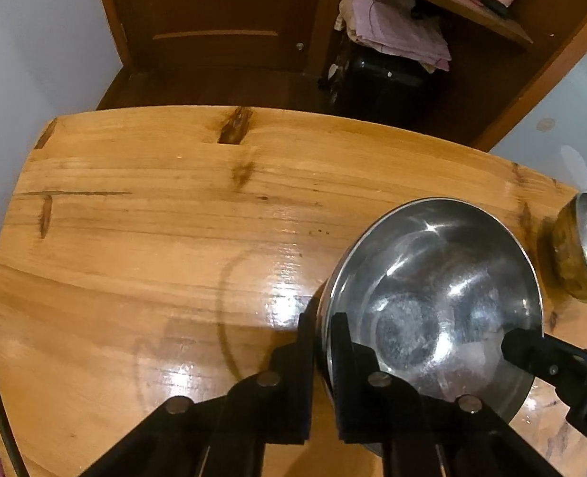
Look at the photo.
The spot at pixel (296, 5) sits 82.2 centimetres from the camera.
In the real scene, the spot at pixel (145, 404) and the spot at pixel (337, 180) are separated by 20.4 centimetres, point to point.
The range from the camera to the spot at pixel (401, 356) is 13.8 centimetres.
Between the spot at pixel (145, 404) and the spot at pixel (337, 180), the one closer to the camera is the spot at pixel (145, 404).
